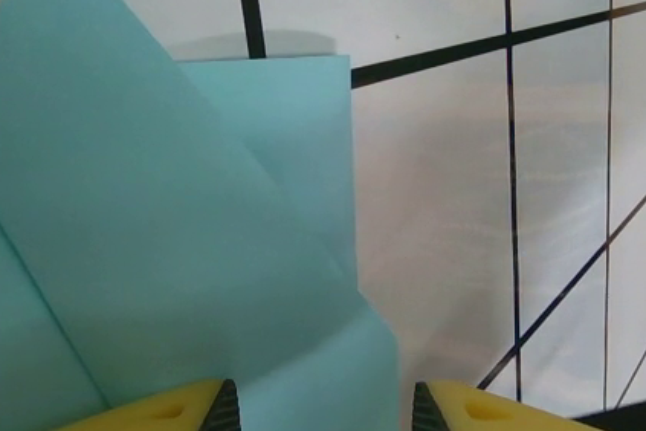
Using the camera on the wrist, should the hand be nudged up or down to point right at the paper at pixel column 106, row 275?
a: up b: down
a
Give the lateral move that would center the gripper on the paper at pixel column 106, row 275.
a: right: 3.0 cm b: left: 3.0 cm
b
